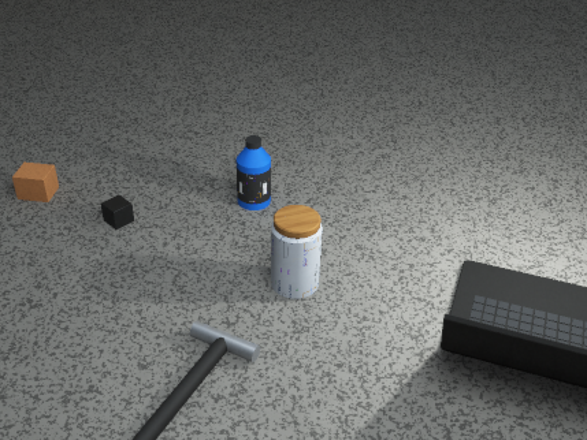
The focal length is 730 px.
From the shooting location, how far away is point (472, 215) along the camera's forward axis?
55.57 inches

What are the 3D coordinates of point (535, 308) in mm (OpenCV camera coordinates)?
(390, 142, 1190)

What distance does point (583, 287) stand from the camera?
123.3 cm

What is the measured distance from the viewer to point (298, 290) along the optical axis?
119.1 centimetres

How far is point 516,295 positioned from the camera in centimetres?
121.2

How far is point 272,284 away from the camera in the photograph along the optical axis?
1214mm

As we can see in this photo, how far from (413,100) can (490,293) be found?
0.703 metres

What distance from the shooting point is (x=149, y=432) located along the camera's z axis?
95.7 centimetres

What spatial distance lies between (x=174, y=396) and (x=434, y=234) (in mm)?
596

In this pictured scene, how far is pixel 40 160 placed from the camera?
1532mm

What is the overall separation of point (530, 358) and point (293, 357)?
0.338m

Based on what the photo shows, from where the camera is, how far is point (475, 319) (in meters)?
1.165

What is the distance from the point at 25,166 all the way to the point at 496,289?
0.908 m

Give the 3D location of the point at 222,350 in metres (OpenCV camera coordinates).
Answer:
(-0.106, 0.195, 1.085)

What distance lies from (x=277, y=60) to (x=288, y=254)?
3.071 feet

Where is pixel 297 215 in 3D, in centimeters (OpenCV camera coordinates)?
(0.6, -0.8, 115.7)

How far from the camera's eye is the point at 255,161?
134.9cm
